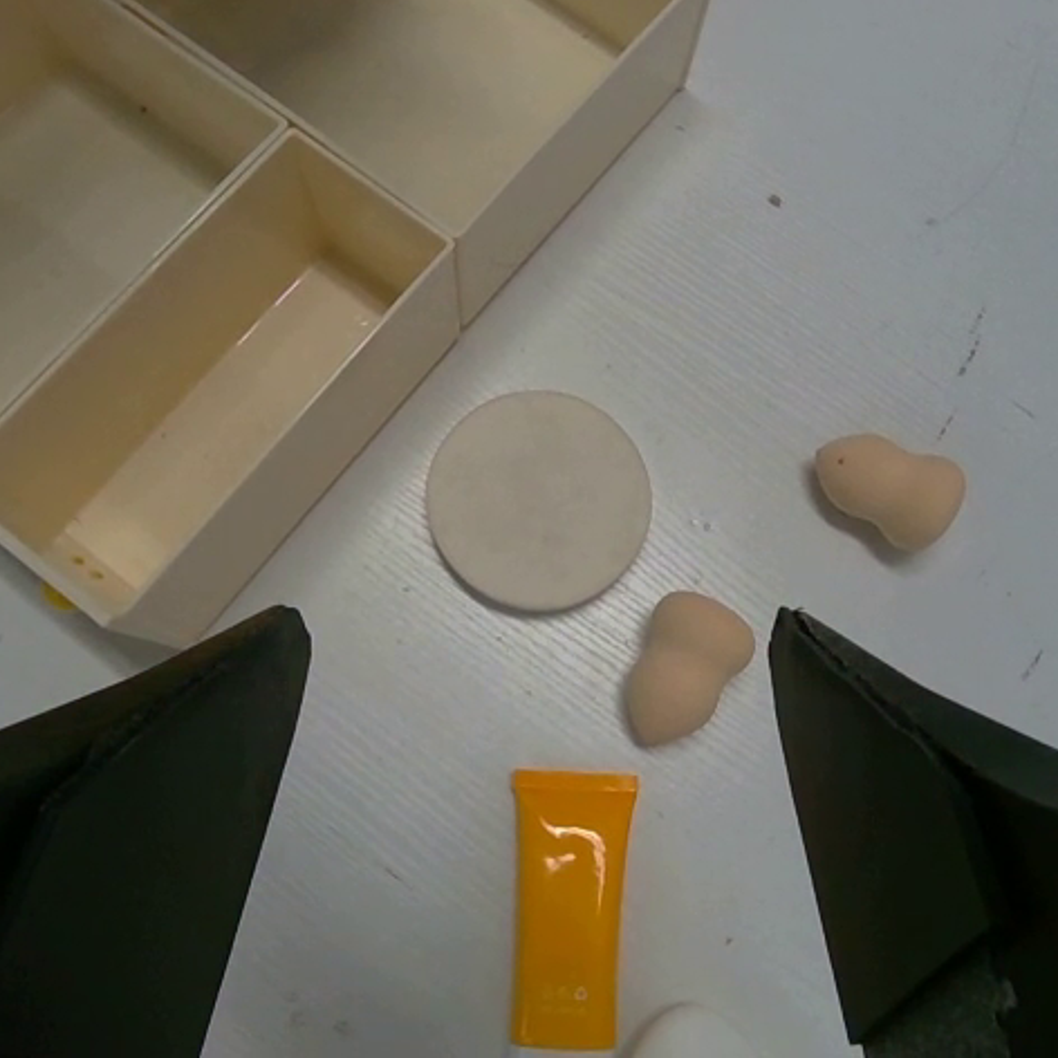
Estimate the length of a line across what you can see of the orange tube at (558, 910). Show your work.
Real size ≈ 3.6 cm
Edge pixels: (519, 910), (620, 911)
Size in pixels = √((620 - 519)² + (911 - 910)²) = 101 px
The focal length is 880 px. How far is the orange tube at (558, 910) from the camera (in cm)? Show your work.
Depth = focal length × real size / size in pixels = 880 × 3.6 / 101 = 31.4 cm
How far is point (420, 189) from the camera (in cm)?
38.0
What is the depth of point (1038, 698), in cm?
35.0
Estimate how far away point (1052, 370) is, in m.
0.387
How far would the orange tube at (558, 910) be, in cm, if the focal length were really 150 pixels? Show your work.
Depth = focal length × real size / size in pixels = 150 × 3.6 / 101 = 5.3 cm
